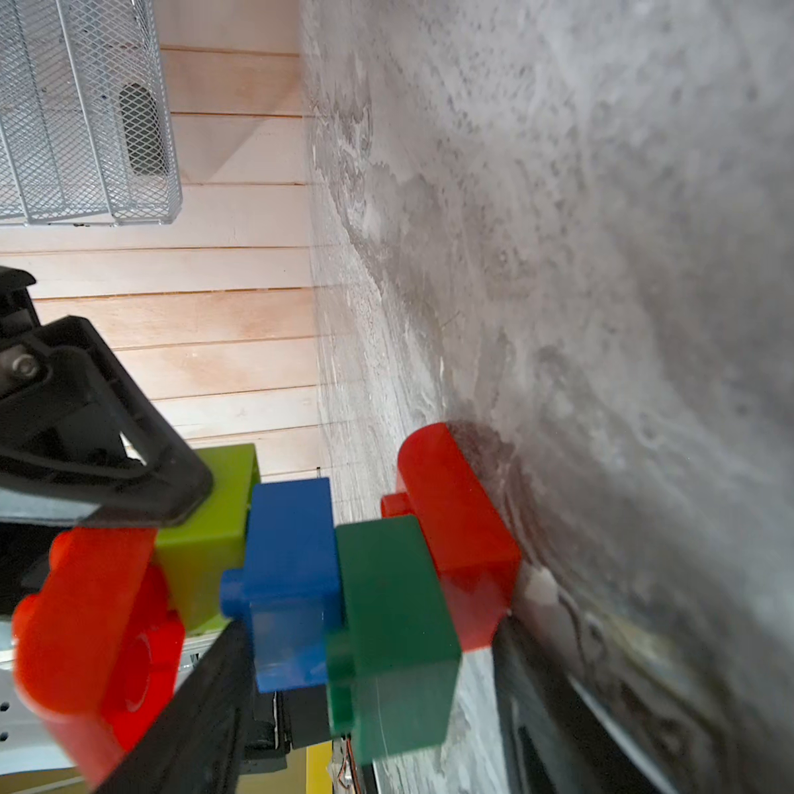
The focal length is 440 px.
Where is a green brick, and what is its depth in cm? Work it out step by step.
Position in the image: (396, 646)
Edge pixels: (326, 640), (457, 638)
Size in pixels = √((457 - 326)² + (640 - 638)²) = 131 px
Real size ≈ 2.4 cm
Distance = focal length × real size / size in pixels = 440 × 2.4 / 131 = 8.1 cm
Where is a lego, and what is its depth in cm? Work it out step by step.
Position in the image: (281, 593)
Edge pixels: (220, 592), (339, 580)
Size in pixels = √((339 - 220)² + (592 - 580)²) = 120 px
Real size ≈ 2.3 cm
Distance = focal length × real size / size in pixels = 440 × 2.3 / 120 = 8.4 cm
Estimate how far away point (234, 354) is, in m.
0.596
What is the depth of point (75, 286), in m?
0.520
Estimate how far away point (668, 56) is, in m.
0.050
